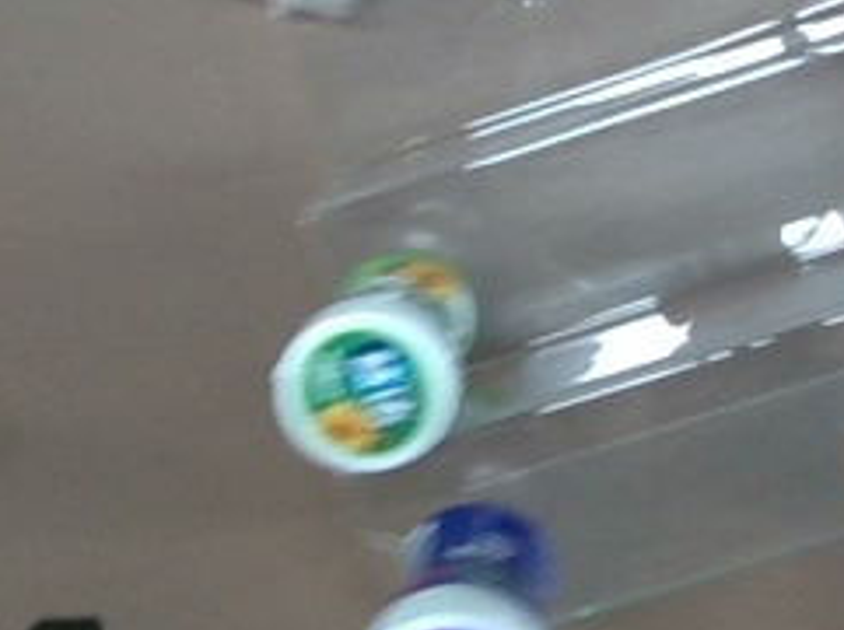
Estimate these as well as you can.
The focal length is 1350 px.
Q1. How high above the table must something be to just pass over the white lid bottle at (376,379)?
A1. 17.1 cm.

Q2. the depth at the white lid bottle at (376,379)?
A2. 43.5 cm.

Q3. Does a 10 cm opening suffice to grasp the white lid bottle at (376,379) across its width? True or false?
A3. True.

